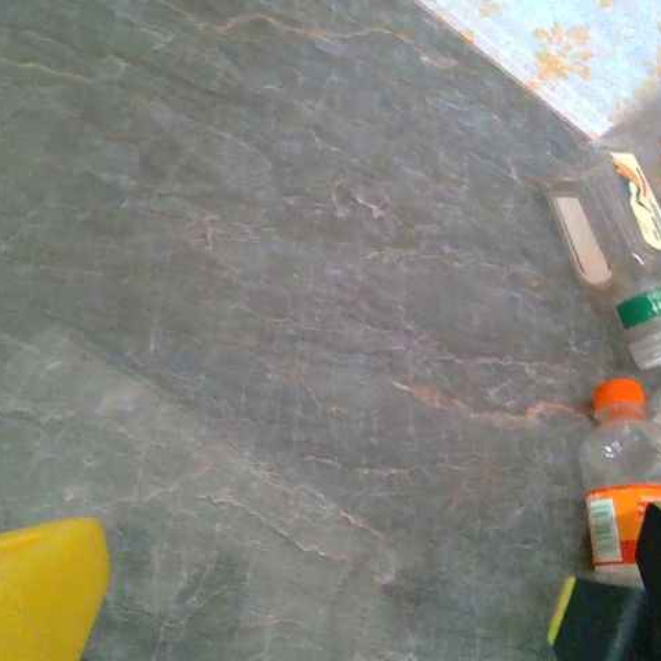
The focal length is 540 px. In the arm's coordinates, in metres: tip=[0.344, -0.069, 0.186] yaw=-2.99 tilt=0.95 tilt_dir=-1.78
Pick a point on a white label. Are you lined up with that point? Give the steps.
White label: at (653, 223)
Going straight down, the gripper lands at: (202, 555)
Offset right in the picture: about 0.267 m
Offset up in the picture: about 0.210 m
Picture right, in the arm's axes = (cos(yaw), sin(yaw)) = (cos(-2.99), sin(-2.99)) = (-0.989, -0.151)
Picture up, in the arm's axes = (-sin(yaw), cos(yaw)) = (0.151, -0.989)
Move = offset right * picture right + offset up * picture up = 0.267 * (-0.989, -0.151) + 0.210 * (0.151, -0.989) = (-0.232, -0.248) m
New position = tip + move = (0.344, -0.069) + (-0.232, -0.248) = (0.112, -0.317) m
Distance to move = sqrt((-0.232)^2 + (-0.248)^2) = 0.340 m
Lined up (within 0.02 m)? 0.340 >= 0.02, so no
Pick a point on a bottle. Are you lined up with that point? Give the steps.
Bottle: at (620, 237)
Going straight down, the gripper lands at: (202, 555)
Offset right in the picture: about 0.248 m
Offset up in the picture: about 0.203 m
Picture right, in the arm's axes = (cos(yaw), sin(yaw)) = (cos(-2.99), sin(-2.99)) = (-0.989, -0.151)
Picture up, in the arm's axes = (-sin(yaw), cos(yaw)) = (0.151, -0.989)
Move = offset right * picture right + offset up * picture up = 0.248 * (-0.989, -0.151) + 0.203 * (0.151, -0.989) = (-0.215, -0.238) m
New position = tip + move = (0.344, -0.069) + (-0.215, -0.238) = (0.129, -0.307) m
Distance to move = sqrt((-0.215)^2 + (-0.238)^2) = 0.321 m
Lined up (within 0.02 m)? 0.321 >= 0.02, so no
